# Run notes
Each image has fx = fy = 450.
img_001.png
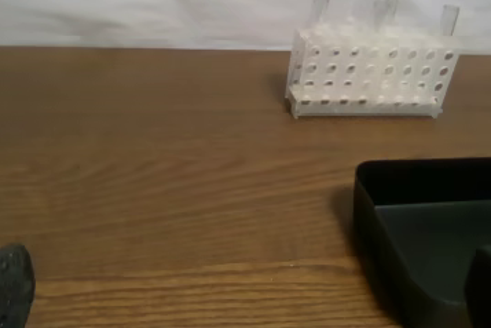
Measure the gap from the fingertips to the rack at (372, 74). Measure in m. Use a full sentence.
The Euclidean distance from the gripper fingertips to the rack at (372, 74) is 0.420 m.

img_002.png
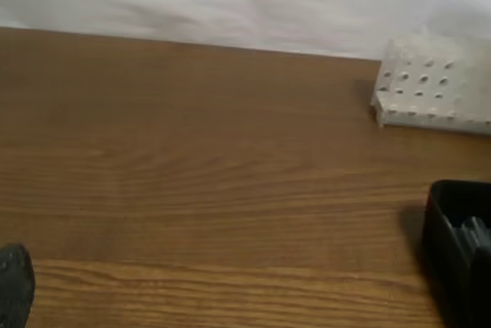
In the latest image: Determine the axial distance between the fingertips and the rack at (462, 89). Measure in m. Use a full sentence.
The approach depth from the fingertips to the rack at (462, 89) is about 0.364 m.

